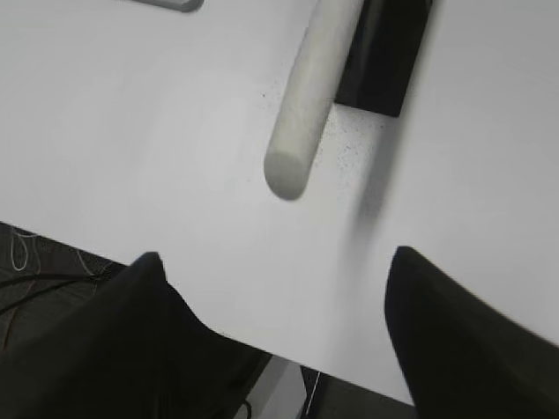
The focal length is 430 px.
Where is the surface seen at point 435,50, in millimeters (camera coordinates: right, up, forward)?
(110, 112, 302)

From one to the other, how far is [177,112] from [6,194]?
155 millimetres

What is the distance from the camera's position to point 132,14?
34.2 cm

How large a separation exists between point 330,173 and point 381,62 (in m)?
0.086

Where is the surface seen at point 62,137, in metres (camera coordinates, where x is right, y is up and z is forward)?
(-0.173, 0.057, 0.346)

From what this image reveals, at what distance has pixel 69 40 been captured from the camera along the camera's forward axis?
350mm

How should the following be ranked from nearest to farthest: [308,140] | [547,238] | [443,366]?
1. [443,366]
2. [308,140]
3. [547,238]

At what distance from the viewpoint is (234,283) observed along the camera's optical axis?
316 millimetres

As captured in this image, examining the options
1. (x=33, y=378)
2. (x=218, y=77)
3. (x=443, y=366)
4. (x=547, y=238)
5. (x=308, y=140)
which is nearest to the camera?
(x=33, y=378)

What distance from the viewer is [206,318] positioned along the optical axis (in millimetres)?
319

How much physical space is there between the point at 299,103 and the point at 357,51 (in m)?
0.165

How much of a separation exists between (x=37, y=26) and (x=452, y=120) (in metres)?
0.336

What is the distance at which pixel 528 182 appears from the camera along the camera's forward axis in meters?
0.288

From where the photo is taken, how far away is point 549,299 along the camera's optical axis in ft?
0.926

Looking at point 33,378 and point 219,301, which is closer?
point 33,378

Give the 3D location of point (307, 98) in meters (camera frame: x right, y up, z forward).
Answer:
(0.011, 0.043, 0.164)

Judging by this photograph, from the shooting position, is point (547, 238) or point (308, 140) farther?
point (547, 238)

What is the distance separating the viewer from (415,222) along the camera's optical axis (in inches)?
11.75

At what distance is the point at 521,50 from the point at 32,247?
1.236 metres

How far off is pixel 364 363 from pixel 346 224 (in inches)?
3.75

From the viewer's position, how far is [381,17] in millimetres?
305

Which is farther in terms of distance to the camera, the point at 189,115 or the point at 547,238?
the point at 189,115

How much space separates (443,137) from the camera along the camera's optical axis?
29.8 cm
